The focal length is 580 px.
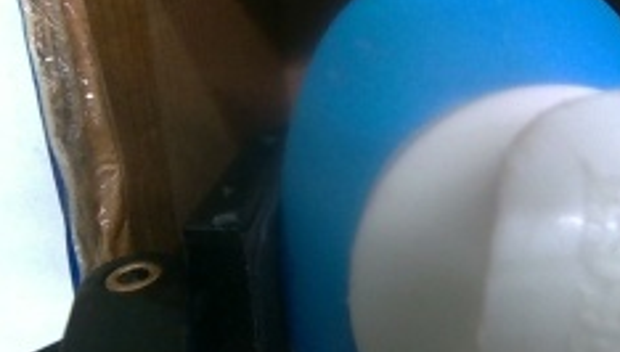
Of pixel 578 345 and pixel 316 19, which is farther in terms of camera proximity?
pixel 316 19

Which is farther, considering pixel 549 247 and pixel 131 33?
pixel 131 33

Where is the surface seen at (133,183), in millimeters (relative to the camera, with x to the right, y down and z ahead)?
(-22, 1, 79)

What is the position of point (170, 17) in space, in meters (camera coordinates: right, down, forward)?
(-0.025, -0.030, 0.111)

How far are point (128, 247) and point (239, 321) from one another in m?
0.016

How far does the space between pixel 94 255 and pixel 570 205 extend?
0.054 metres

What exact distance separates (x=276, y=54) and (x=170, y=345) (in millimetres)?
165

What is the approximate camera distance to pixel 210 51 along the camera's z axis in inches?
5.04

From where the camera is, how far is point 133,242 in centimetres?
7.6

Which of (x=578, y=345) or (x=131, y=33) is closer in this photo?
(x=578, y=345)

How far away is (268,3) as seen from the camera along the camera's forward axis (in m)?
0.210

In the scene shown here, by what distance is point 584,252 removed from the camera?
0.053 m

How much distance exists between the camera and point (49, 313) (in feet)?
0.908

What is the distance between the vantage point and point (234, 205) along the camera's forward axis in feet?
0.255

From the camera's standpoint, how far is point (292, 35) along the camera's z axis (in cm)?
23.4

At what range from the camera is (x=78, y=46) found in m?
0.078

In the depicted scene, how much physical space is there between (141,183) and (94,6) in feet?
0.084

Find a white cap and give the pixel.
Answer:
[470,207]
